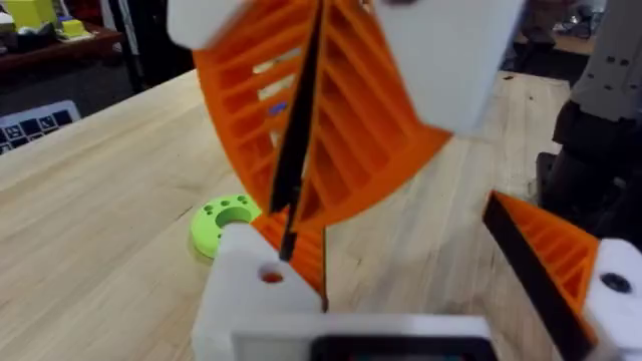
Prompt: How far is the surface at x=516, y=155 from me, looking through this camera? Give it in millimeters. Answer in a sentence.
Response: The distance from the camera to the surface at x=516, y=155 is 558 mm.

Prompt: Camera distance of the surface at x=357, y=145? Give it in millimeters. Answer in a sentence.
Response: Seen from the camera, the surface at x=357, y=145 lies at a depth of 114 mm.

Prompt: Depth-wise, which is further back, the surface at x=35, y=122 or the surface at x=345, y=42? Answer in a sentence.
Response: Seen from the camera, of the surface at x=35, y=122 and the surface at x=345, y=42 the further one is the surface at x=35, y=122.

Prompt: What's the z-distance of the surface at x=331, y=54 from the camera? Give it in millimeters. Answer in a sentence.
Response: From where the picture was taken, the surface at x=331, y=54 is about 110 mm away.

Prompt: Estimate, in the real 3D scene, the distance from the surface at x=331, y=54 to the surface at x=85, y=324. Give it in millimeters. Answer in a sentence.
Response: The estimated distance from the surface at x=85, y=324 to the surface at x=331, y=54 is 327 mm.

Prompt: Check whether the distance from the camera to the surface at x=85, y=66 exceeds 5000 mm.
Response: no

